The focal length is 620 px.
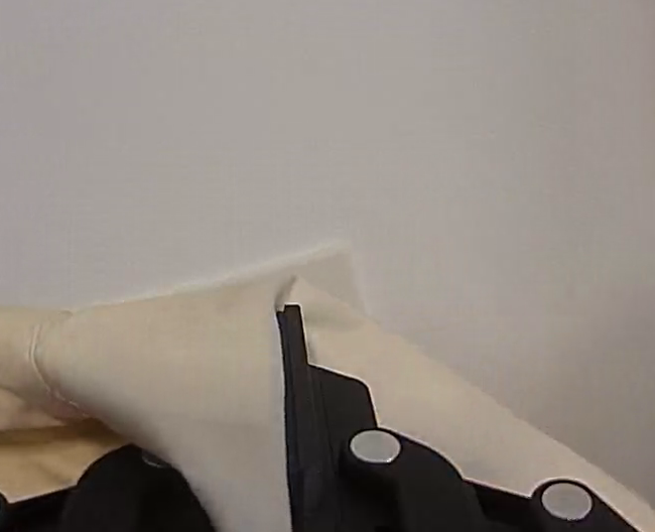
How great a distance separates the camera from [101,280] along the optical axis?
0.415 meters

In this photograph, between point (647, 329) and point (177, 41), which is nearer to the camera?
point (177, 41)

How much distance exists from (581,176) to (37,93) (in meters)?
0.390

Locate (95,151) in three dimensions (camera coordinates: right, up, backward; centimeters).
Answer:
(-15.4, 7.4, -38.9)

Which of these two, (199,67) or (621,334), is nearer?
(199,67)

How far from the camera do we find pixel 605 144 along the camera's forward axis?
42.6cm

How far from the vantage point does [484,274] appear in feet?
1.454

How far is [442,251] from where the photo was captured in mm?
435

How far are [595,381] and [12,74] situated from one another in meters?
0.502

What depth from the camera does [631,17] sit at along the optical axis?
400mm

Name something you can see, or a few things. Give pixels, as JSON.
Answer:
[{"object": "cream garment", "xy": [153, 365]}]

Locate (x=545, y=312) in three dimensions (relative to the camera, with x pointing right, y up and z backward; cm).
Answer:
(16.7, -3.9, -45.8)

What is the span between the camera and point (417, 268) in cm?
43.6

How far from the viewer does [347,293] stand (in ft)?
1.427

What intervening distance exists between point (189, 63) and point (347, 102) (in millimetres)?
106

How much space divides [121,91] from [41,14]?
7.6cm

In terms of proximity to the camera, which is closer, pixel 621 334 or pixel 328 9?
pixel 328 9

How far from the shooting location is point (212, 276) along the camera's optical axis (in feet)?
1.381
